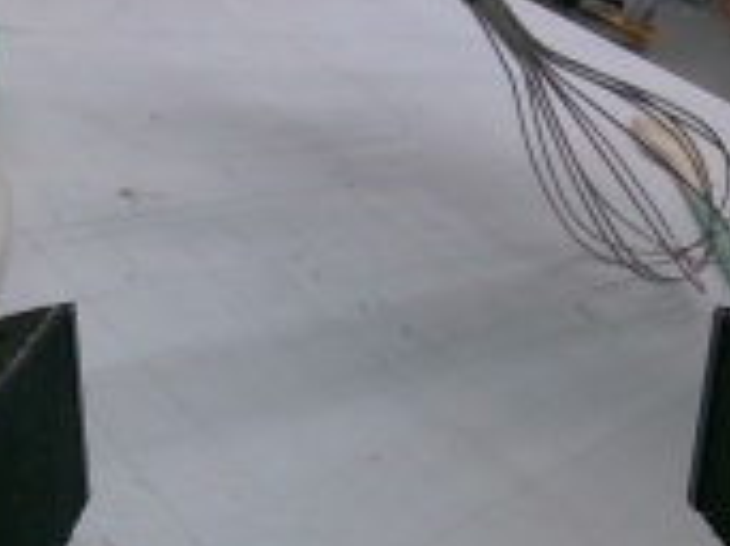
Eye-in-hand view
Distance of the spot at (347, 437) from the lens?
205 mm
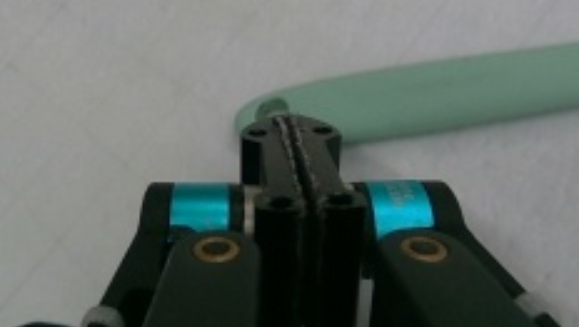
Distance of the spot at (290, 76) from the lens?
128 mm
